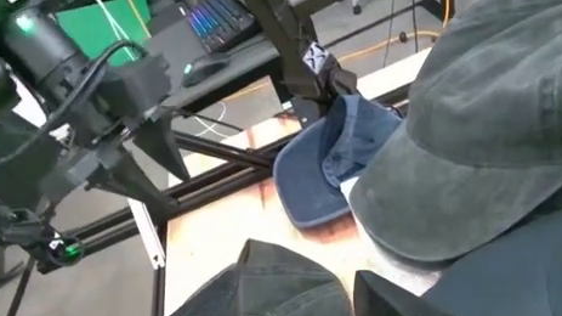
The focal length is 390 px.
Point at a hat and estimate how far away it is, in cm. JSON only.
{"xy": [529, 88], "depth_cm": 21.0}
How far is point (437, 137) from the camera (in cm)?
26.6
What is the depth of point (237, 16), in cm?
106.9
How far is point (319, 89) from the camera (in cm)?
60.7
